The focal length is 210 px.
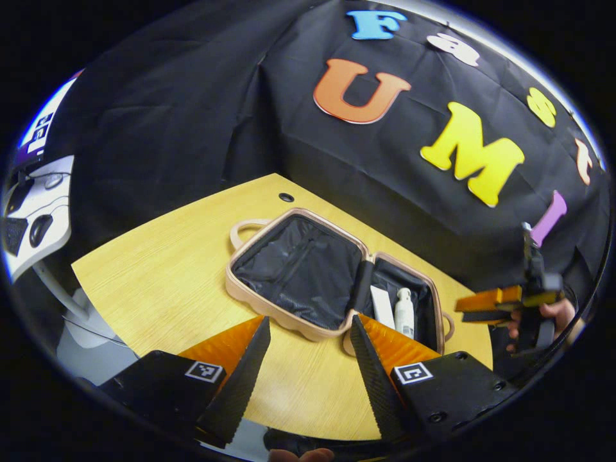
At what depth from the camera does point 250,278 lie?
0.277 m

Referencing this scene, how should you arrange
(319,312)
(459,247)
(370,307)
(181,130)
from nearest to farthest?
(319,312) → (370,307) → (181,130) → (459,247)

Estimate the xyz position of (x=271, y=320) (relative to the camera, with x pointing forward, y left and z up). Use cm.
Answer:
(28.1, 5.8, -15.5)

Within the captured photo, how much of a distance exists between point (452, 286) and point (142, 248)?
937 mm

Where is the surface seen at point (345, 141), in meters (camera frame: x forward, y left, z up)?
(0.607, -0.121, 0.338)

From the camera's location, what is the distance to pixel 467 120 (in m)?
0.406

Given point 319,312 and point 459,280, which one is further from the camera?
point 459,280

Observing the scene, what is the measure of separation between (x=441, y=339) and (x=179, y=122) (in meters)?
0.962

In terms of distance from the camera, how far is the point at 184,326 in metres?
0.211

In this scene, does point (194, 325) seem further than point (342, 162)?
No

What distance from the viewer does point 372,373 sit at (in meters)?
0.074

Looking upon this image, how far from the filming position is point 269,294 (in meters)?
0.271

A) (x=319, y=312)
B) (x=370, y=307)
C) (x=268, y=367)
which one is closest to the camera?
(x=268, y=367)

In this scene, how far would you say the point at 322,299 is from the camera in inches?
12.02

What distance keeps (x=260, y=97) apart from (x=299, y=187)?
0.427 metres

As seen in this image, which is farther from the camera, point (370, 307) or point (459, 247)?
point (459, 247)

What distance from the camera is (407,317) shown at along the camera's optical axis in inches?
14.31

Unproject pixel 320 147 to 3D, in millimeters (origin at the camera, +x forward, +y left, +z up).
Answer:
(646, -40, 328)

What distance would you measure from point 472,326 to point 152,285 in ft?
2.864

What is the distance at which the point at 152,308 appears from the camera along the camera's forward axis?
7.99 inches

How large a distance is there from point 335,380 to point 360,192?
62.3 cm

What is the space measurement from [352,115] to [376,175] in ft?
0.802

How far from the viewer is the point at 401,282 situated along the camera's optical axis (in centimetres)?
48.0
